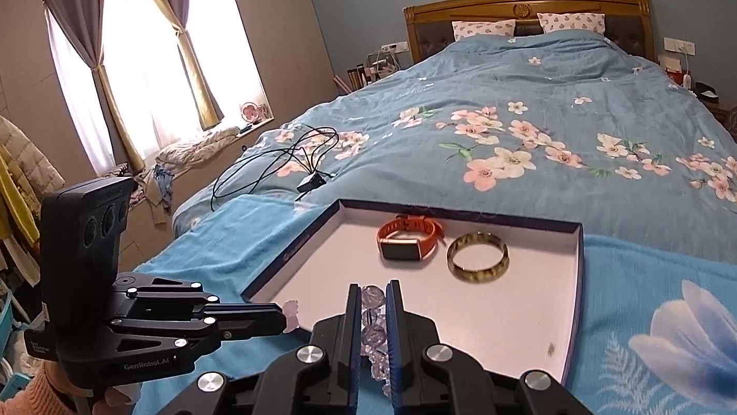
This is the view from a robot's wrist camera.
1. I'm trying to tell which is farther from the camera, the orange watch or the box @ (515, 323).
The orange watch
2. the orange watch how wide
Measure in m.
0.071m
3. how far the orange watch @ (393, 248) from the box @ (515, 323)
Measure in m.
0.143m
